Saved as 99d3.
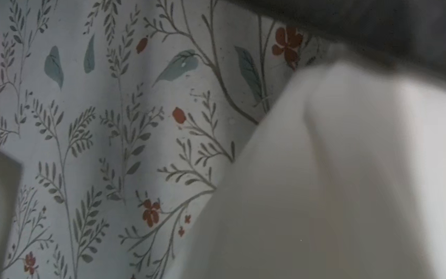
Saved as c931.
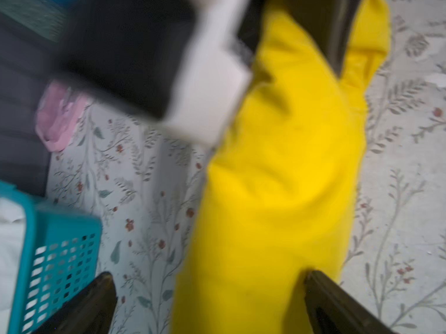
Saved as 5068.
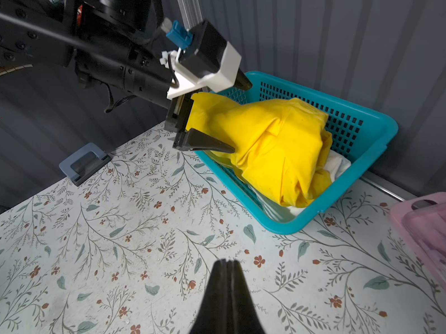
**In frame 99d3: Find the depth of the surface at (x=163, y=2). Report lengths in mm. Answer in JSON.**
{"answer_mm": 206}

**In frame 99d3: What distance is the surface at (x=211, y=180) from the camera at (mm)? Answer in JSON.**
{"answer_mm": 173}

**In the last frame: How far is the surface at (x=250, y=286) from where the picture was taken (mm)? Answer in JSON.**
{"answer_mm": 277}

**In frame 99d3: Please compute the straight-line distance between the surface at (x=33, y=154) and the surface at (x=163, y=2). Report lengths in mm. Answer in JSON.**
{"answer_mm": 141}

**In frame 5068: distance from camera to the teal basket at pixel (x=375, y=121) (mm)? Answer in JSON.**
{"answer_mm": 282}

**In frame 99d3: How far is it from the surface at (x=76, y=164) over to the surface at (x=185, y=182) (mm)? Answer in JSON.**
{"answer_mm": 92}

